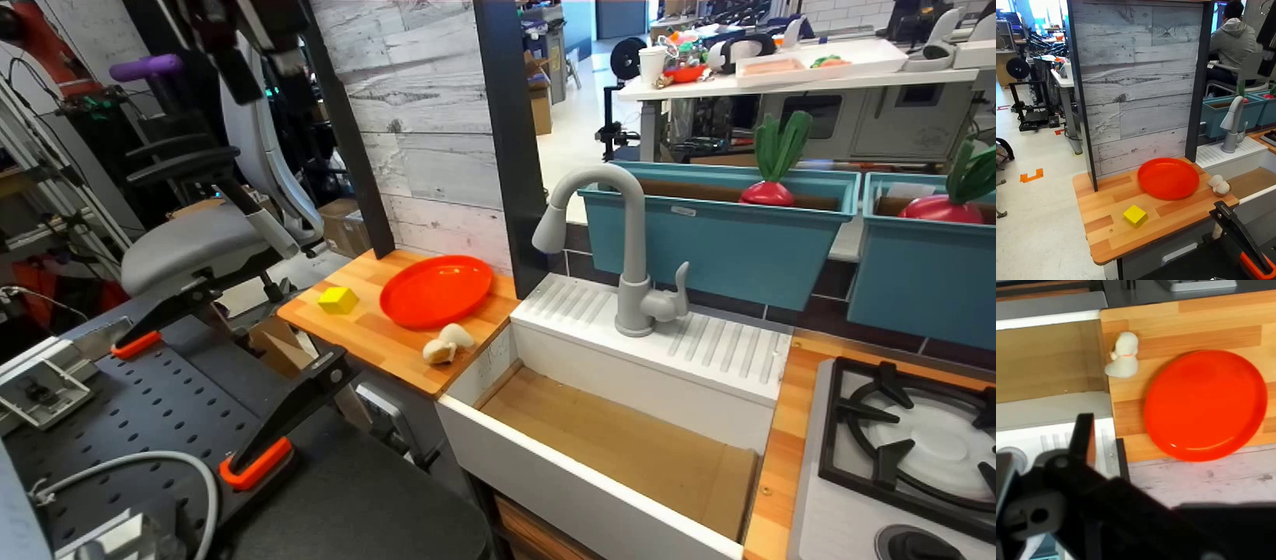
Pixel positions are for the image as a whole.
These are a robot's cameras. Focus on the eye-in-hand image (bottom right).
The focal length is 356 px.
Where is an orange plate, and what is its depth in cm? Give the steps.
Position in the image: (1204, 404)
Endpoints: (1143, 405), (1267, 405)
Apparent size = 1267 - 1143 = 124 px
True size ≈ 17.6 cm
Distance from the camera = focal length * true size / apparent size = 356 * 17.6 / 124 = 50.5 cm
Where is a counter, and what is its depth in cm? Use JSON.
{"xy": [1210, 315], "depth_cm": 48.1}
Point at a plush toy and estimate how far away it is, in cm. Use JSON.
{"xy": [1124, 356], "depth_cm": 44.8}
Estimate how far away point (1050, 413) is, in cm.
57.3
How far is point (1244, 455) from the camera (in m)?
0.579
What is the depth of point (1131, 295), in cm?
54.5
